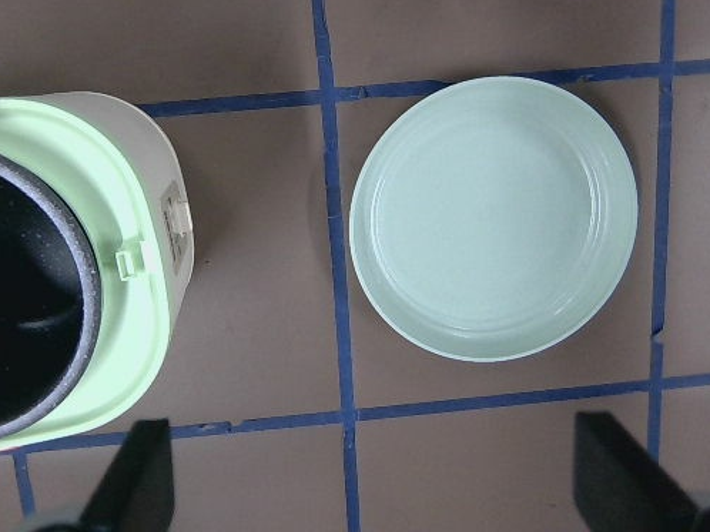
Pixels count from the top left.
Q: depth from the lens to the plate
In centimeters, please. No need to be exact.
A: Relative to the camera, the plate sits at a depth of 47 cm.
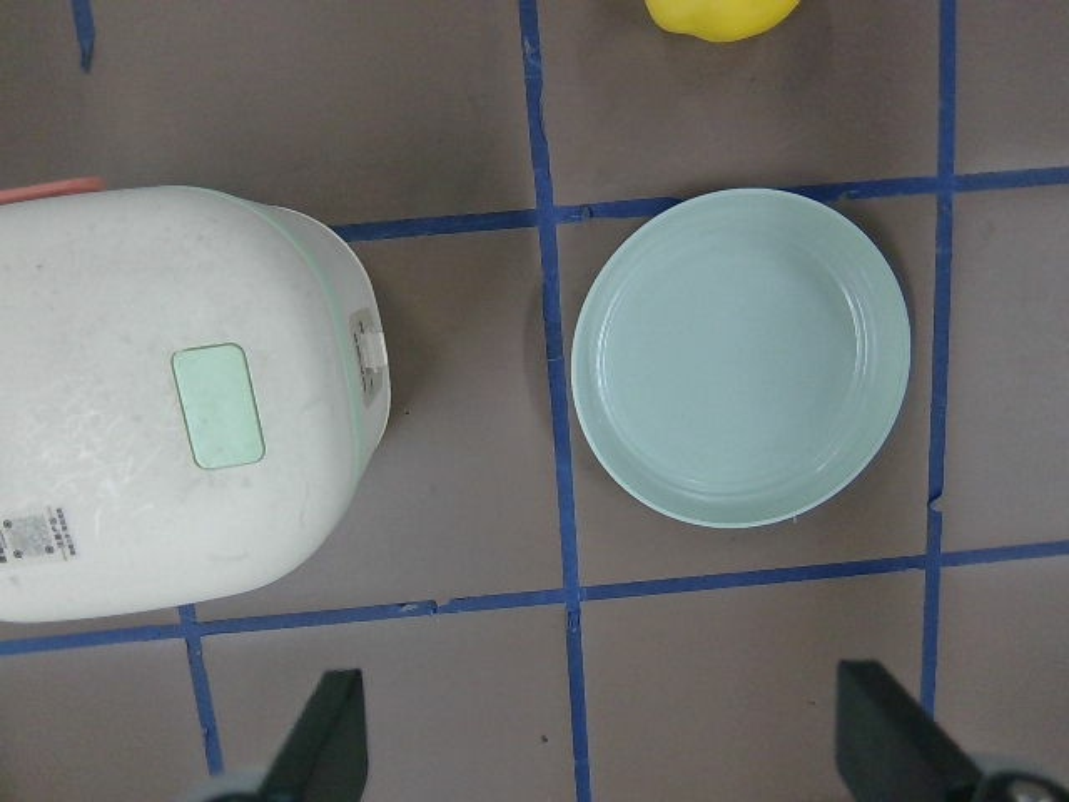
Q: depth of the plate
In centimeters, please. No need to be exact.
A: Relative to the camera, the plate sits at a depth of 46 cm.
